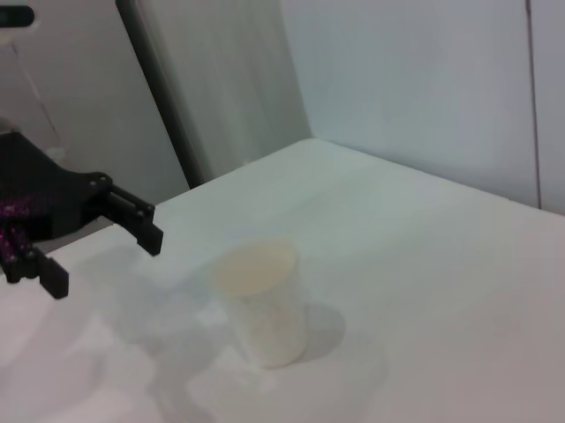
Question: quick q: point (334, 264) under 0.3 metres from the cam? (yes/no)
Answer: no

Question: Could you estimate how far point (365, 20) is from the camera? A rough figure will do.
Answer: I'd say 0.65 metres.

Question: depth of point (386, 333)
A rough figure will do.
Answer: Around 0.44 metres.

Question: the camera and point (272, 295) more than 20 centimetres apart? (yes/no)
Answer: yes

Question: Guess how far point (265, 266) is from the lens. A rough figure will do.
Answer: Maybe 0.44 metres.

